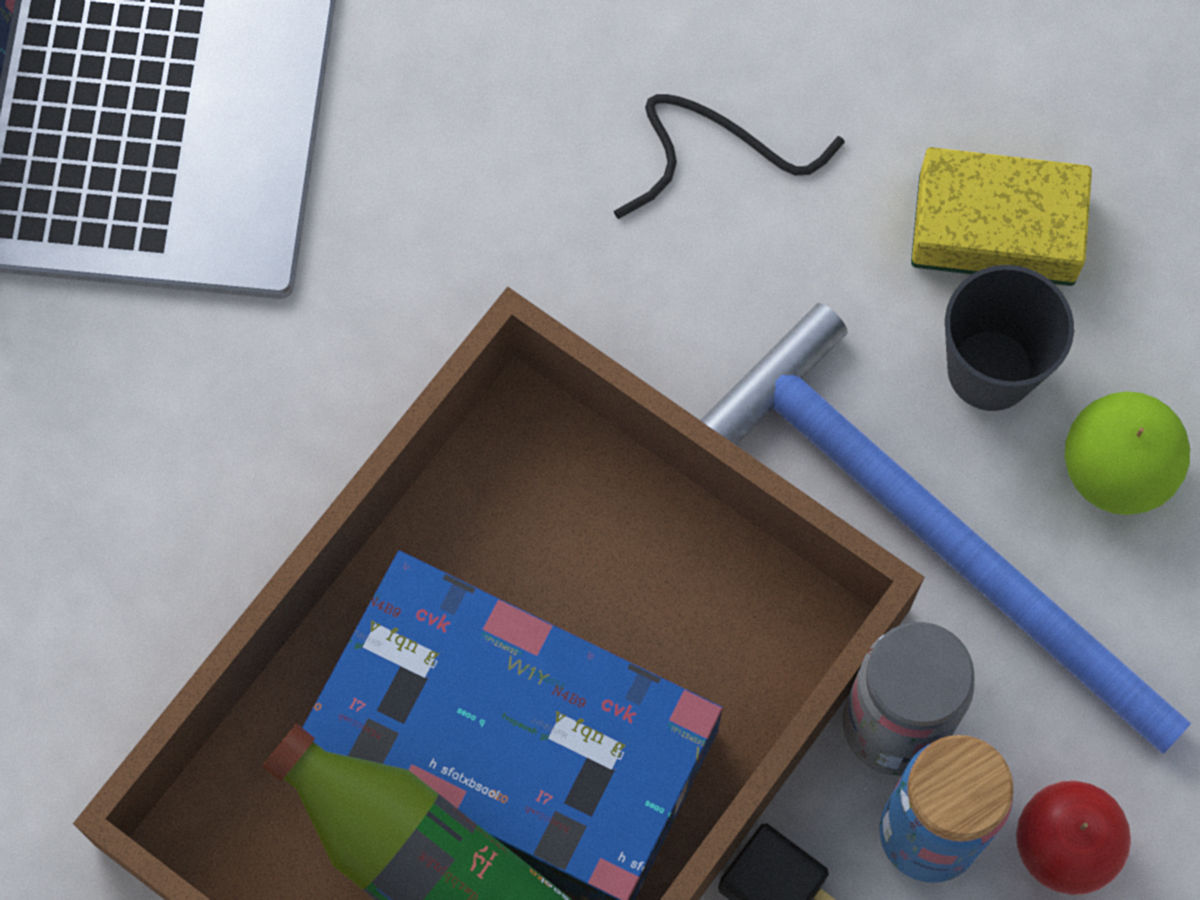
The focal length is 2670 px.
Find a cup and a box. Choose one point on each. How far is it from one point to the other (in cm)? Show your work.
Cup: pixel (1005, 335), depth ≈ 165.4 cm
Box: pixel (518, 727), depth ≈ 150.9 cm
Gap in the image plane ≈ 37.4 cm
Depth gap = 165.4 - 150.9 = 14.5 cm
Distance = √(gap in the image plane² + depth gap²) = √(37.4² + 14.5²) = 40.1 cm
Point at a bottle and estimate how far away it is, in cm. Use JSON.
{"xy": [399, 830], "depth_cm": 143.9}
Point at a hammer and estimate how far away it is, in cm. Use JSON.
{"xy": [932, 519], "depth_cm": 159.4}
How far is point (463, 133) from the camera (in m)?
1.70
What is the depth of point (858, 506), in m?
1.62
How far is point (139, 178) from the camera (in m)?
1.68
